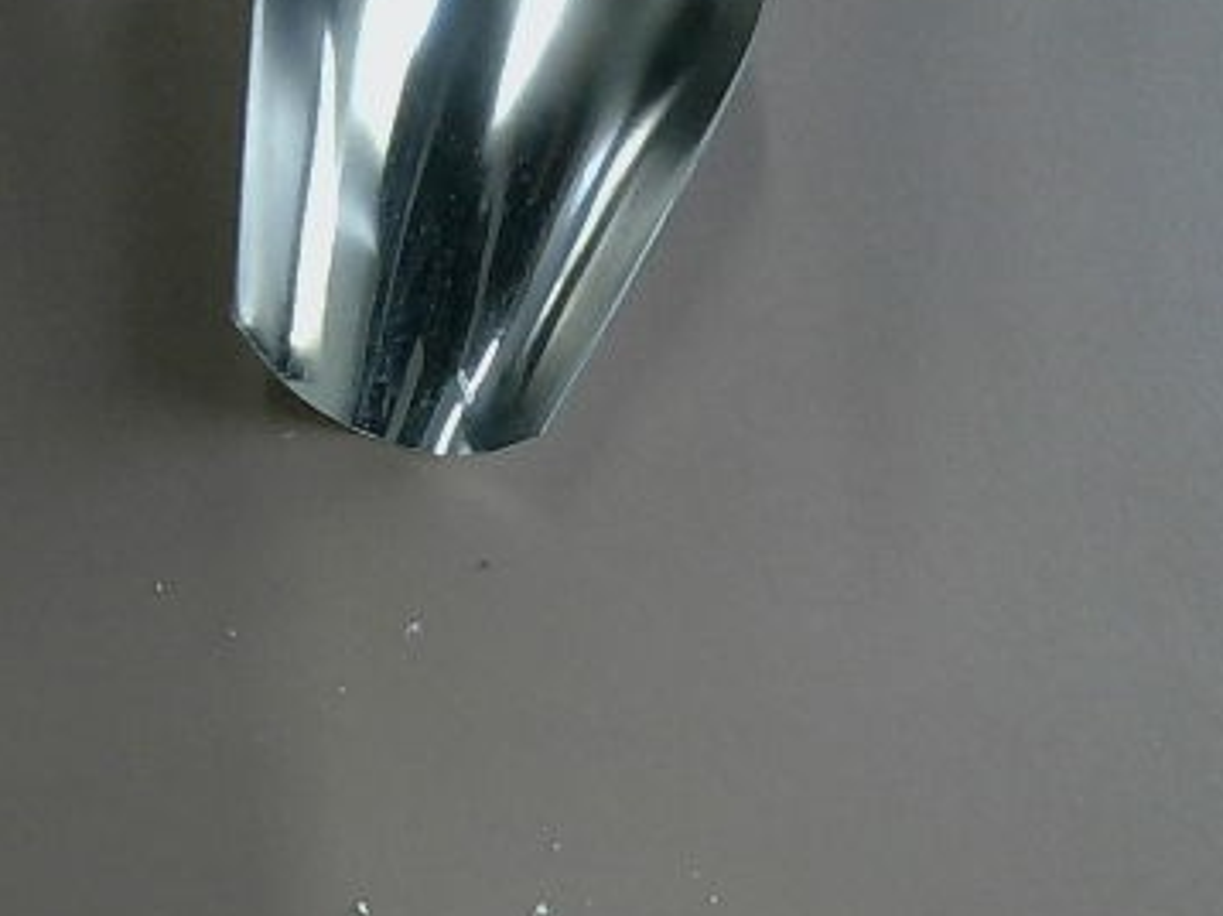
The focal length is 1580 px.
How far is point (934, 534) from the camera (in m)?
0.35
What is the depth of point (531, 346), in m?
0.32
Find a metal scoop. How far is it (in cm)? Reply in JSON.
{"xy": [473, 121], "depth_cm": 31.8}
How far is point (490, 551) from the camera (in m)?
0.34
